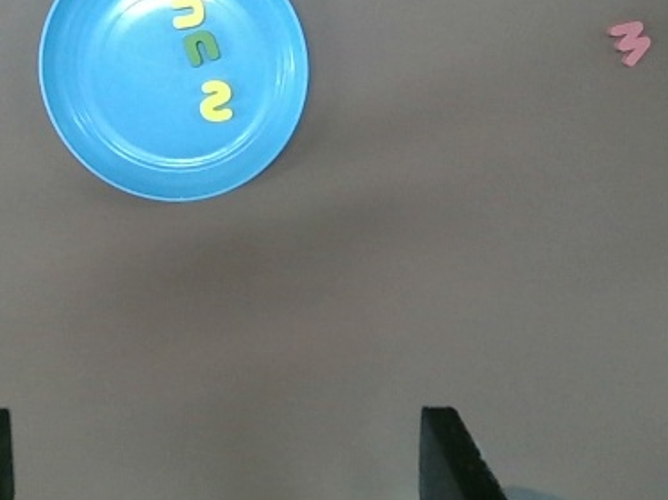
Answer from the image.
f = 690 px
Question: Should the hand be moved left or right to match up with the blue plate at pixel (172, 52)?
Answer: left

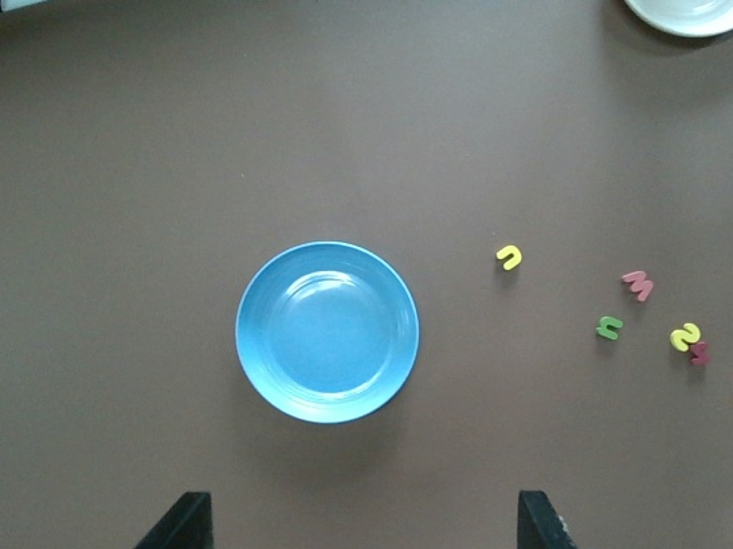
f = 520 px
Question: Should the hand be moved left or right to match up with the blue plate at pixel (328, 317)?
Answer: left

